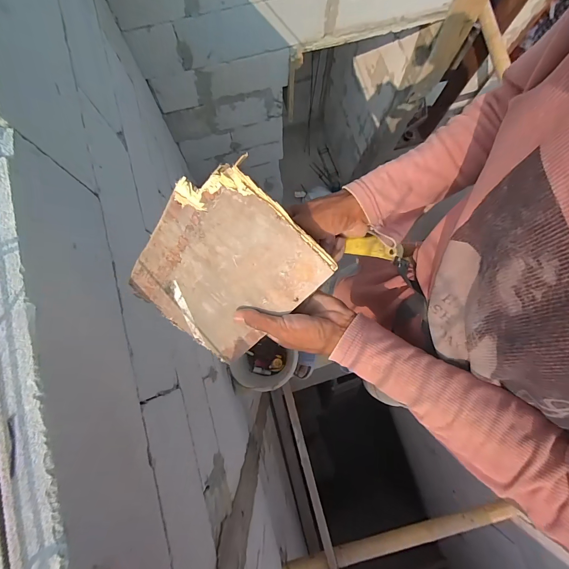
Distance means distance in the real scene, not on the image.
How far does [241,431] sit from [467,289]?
124.2cm

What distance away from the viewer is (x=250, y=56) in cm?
126.9

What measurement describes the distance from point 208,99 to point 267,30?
1.261ft

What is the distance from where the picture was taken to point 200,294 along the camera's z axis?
15.65 inches

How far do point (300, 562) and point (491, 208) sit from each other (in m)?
1.567

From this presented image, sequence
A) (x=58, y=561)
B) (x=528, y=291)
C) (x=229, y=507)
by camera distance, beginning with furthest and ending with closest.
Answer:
(x=229, y=507) → (x=58, y=561) → (x=528, y=291)

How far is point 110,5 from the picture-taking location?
3.147 feet

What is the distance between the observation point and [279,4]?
1.102 metres

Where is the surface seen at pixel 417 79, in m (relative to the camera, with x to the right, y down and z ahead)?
(0.698, -1.079, 1.651)

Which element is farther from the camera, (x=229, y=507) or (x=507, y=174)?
(x=229, y=507)

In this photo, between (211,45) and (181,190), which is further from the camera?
(211,45)

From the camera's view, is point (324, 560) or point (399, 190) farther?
point (324, 560)

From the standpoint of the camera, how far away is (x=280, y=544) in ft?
5.050

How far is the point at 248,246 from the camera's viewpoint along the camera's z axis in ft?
1.125

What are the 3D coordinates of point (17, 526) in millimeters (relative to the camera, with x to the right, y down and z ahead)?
(-242, 219, 284)

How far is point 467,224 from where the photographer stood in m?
0.277

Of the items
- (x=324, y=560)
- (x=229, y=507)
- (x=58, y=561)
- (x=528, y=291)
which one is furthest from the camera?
(x=324, y=560)

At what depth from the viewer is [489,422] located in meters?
0.293

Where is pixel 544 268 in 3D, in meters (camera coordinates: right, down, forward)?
(0.166, -0.010, 0.200)

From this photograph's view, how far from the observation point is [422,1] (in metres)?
1.226

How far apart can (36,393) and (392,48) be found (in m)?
2.225

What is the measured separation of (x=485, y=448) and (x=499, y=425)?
0.025 metres

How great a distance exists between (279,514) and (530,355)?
199.9 centimetres
